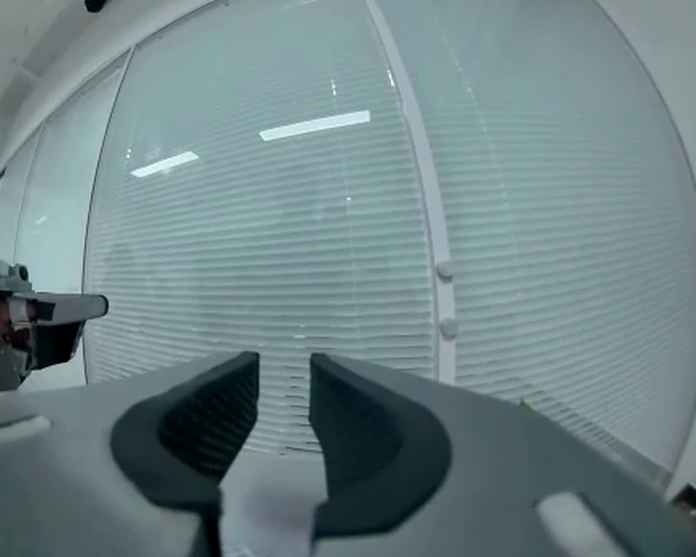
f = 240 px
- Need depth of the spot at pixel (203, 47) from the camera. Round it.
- Approx. 52 cm
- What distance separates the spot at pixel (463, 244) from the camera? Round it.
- Approx. 49 cm
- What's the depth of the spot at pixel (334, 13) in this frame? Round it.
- Approx. 50 cm
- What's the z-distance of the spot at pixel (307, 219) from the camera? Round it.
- Approx. 52 cm
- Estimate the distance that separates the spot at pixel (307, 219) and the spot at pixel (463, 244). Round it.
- Approx. 34 cm
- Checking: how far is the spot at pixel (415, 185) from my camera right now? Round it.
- Approx. 51 cm
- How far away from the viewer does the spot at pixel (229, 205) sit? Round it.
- Approx. 53 cm
